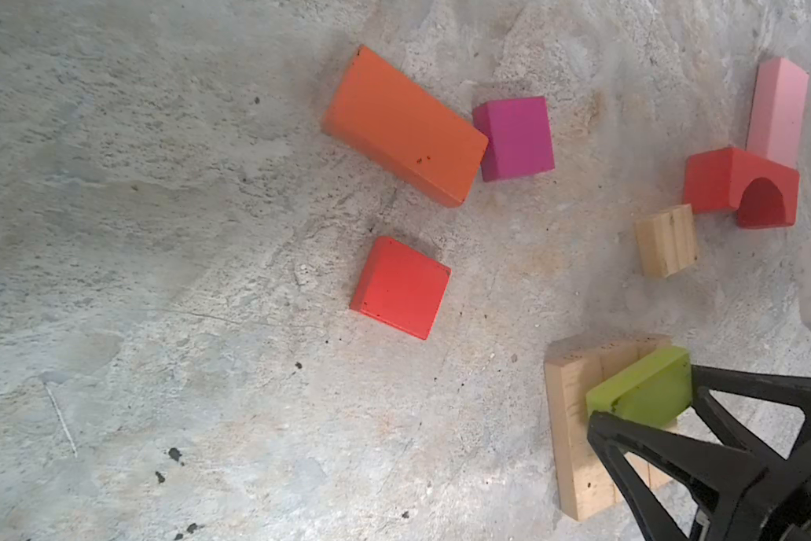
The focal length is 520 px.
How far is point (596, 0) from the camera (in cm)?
25.8
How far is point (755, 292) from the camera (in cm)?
33.8
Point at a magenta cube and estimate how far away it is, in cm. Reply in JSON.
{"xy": [511, 120], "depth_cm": 22.3}
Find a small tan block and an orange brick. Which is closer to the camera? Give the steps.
Small tan block: pixel (662, 232), depth ≈ 27.3 cm
Orange brick: pixel (385, 117), depth ≈ 19.7 cm
Comparison: 19.7 < 27.3
Closer to the camera: orange brick
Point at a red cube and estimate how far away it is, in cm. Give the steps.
Position in the image: (401, 287)
Opposite edges: (363, 271), (441, 303)
Apparent span = √((441 − 363)² + (303 − 271)²) = 84 px
Physical span ≈ 3.3 cm
Depth = focal length × physical span ÷ apparent span = 520 × 3.3 ÷ 84 = 20.4 cm
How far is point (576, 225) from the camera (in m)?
0.262
